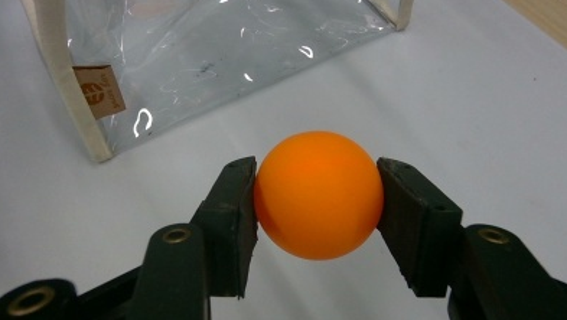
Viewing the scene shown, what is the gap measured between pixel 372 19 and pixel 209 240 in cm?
24.9

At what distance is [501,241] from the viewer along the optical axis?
0.064m

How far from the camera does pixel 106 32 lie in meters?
0.242

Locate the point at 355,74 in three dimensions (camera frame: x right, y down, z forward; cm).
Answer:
(5.4, -6.4, 23.2)

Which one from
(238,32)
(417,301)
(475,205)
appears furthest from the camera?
(238,32)

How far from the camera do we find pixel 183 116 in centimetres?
21.1

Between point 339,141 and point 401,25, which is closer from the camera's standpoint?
point 339,141

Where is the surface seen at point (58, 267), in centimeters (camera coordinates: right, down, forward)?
(-12.0, 5.7, 16.7)

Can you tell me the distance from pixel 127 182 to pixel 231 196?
139 millimetres

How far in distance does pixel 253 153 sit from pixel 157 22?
0.140 meters

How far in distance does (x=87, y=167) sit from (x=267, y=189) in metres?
0.161

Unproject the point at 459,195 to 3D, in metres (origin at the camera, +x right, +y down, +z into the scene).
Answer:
(0.109, 0.022, 0.191)

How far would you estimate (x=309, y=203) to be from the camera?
0.072 metres

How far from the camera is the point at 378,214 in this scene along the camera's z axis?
0.085 m

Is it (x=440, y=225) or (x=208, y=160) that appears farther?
(x=208, y=160)

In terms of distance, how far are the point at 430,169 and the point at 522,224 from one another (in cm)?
6.1

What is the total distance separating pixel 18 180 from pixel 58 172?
0.022 metres

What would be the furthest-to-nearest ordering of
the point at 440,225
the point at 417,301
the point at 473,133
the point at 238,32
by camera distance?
1. the point at 238,32
2. the point at 473,133
3. the point at 417,301
4. the point at 440,225

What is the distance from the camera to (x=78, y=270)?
166mm

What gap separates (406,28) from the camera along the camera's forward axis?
0.839ft

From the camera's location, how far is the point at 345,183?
0.072 meters

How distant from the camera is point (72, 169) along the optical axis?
0.630ft

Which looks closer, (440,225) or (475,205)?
(440,225)
